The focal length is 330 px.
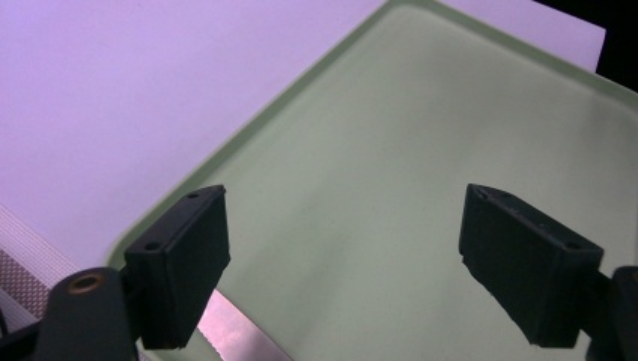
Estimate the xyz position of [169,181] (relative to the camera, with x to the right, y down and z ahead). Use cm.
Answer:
(-9.6, 0.0, 20.8)

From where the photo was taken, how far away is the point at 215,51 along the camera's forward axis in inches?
10.90

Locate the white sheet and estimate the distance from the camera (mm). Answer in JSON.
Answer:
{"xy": [113, 97], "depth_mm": 237}

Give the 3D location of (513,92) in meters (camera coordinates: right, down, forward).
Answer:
(0.177, -0.080, 0.295)

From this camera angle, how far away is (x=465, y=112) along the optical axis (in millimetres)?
274

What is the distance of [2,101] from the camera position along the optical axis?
0.22 meters

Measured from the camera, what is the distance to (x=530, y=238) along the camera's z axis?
0.238ft

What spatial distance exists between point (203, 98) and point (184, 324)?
20.8 centimetres

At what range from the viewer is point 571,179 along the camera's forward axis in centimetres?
25.0

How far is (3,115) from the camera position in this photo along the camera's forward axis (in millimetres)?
216

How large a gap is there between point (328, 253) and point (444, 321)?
0.246ft

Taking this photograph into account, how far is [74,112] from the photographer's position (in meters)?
0.23

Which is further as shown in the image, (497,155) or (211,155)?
(497,155)

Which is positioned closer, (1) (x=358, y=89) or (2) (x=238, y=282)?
(2) (x=238, y=282)

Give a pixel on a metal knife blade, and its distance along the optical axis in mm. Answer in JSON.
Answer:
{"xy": [229, 334], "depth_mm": 165}

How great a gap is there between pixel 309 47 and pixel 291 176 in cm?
14.2

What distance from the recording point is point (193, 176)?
199 mm

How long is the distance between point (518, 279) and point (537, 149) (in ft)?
0.76
